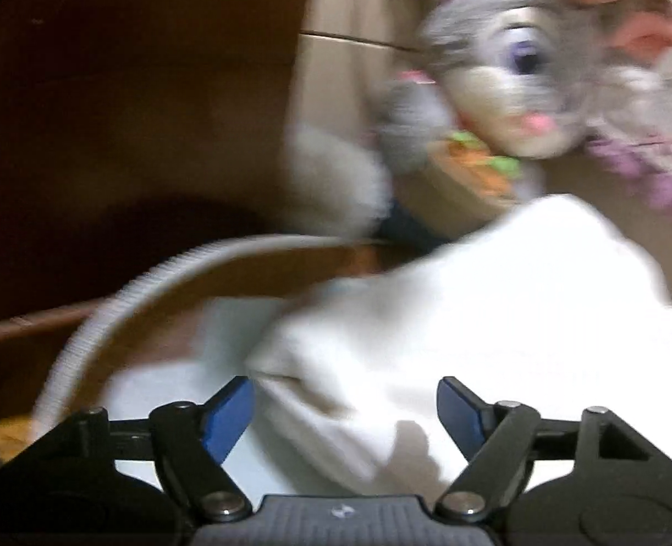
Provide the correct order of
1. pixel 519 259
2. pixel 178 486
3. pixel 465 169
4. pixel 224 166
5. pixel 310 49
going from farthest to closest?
pixel 310 49 → pixel 465 169 → pixel 519 259 → pixel 224 166 → pixel 178 486

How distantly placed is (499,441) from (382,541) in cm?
3.8

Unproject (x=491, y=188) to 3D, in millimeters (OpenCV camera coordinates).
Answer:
(135, -75, 336)

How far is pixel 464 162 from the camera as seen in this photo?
0.332 metres

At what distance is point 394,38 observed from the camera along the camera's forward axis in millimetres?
482

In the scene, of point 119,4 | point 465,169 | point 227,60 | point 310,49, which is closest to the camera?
point 119,4

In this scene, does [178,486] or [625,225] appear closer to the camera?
[178,486]

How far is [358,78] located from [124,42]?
400mm

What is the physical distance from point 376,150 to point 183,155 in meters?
0.204

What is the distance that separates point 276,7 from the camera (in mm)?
176

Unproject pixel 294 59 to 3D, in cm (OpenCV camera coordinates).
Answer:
(-2.3, -11.6, 20.1)

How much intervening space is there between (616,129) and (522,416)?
0.457 meters

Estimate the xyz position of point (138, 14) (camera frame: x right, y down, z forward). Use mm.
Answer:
(-88, -117, 141)

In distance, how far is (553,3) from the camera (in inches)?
11.47

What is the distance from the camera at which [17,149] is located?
0.467ft

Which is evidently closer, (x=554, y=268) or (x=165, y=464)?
(x=165, y=464)

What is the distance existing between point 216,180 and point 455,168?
20.3 cm

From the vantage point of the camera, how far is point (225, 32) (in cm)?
17.1

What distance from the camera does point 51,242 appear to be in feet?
0.583

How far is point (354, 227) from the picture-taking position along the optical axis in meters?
0.331

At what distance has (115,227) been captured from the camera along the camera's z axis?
0.197 metres

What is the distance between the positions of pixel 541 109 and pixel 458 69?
0.278ft
